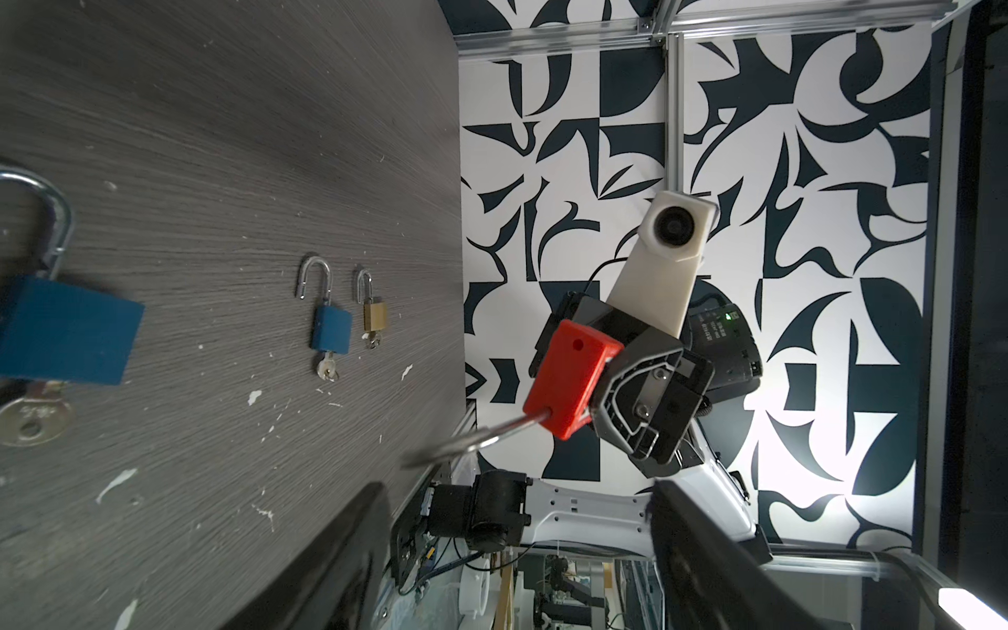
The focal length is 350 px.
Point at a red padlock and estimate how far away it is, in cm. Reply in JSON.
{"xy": [573, 376], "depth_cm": 13.0}
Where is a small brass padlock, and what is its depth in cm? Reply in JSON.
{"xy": [374, 315], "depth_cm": 37.4}
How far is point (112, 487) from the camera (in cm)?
16.1
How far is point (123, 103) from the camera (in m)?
0.164
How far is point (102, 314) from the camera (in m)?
0.147
